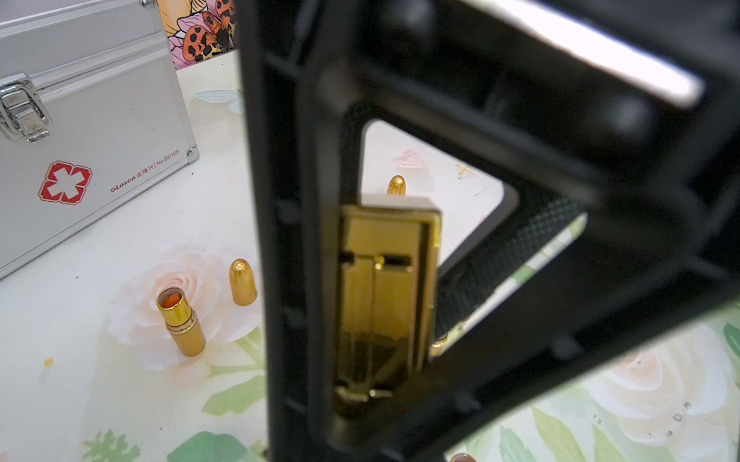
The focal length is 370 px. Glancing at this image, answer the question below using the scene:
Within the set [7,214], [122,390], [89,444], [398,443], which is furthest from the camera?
[7,214]

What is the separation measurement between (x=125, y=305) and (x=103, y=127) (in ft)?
0.47

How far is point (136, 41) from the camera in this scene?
11.97 inches

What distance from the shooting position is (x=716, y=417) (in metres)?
0.28

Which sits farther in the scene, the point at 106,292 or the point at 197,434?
the point at 106,292

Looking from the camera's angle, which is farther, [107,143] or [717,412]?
[107,143]

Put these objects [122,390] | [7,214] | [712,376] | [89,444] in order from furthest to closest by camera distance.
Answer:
[712,376], [7,214], [122,390], [89,444]

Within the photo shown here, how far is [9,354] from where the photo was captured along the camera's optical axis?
0.26 meters

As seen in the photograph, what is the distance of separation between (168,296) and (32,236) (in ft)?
0.54

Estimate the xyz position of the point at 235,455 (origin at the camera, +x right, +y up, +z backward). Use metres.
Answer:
(-0.086, -0.133, -0.232)

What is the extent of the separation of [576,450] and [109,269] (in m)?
0.38

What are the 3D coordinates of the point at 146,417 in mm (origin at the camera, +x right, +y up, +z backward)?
(-149, -116, -242)

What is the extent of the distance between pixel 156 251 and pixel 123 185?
76 millimetres

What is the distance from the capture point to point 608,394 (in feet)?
0.92

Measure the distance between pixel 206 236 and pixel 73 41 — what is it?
0.17 meters

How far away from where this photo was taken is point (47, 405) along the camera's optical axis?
241 mm

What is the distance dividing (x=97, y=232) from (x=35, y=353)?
11.0cm

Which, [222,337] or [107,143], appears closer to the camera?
[222,337]

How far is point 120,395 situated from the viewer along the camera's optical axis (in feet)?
0.82

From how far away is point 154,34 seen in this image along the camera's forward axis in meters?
0.32

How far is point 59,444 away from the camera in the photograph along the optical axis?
0.746ft

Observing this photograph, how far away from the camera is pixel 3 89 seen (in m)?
0.24

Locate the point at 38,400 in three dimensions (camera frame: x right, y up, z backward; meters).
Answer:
(-0.223, -0.106, -0.242)
